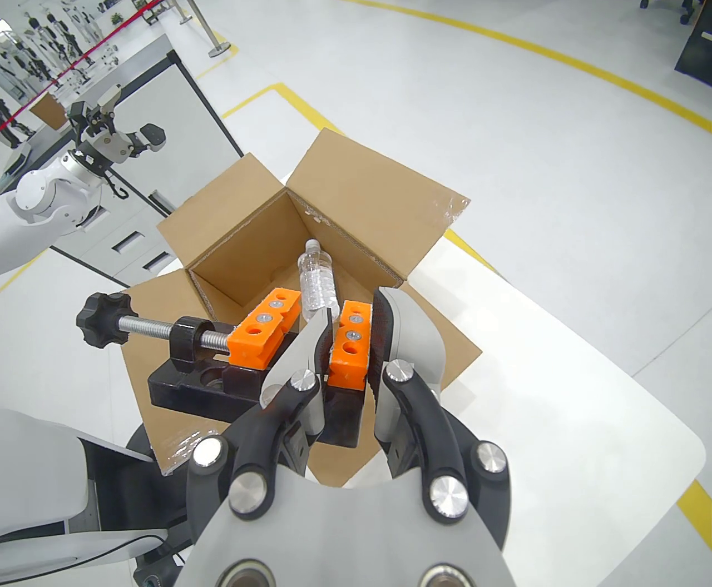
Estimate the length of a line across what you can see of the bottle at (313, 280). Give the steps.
Real span ≈ 6.3 cm
Endpoints: (300, 282), (334, 279)
Apparent span = √((334 - 300)² + (282 - 279)²) = 34 px
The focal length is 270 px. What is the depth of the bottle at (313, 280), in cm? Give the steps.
Distance = focal length · real span / apparent span = 270 · 6.3 / 34 = 50.0 cm
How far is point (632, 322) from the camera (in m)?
0.929
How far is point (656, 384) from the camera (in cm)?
83.0
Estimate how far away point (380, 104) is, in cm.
181.4
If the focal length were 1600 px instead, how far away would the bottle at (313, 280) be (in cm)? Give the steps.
Distance = focal length · real span / apparent span = 1600 · 6.3 / 34 = 296.5 cm
